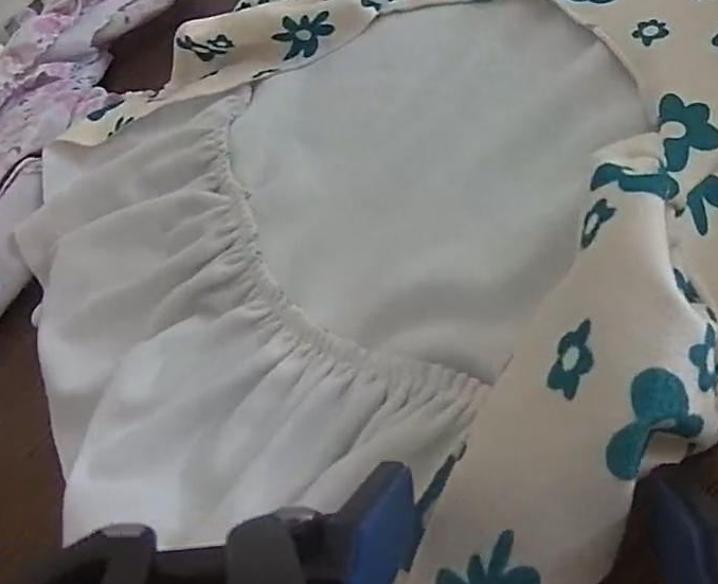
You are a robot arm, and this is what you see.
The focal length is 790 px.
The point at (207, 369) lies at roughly 260 millimeters from the camera.
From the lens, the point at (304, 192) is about 294 millimeters away.
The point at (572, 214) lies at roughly 220 millimeters from the camera.
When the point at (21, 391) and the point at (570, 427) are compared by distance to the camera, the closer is the point at (570, 427).
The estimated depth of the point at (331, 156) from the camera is 301 millimeters.
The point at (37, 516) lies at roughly 285 millimeters from the camera.
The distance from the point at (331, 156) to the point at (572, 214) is 112 millimeters.
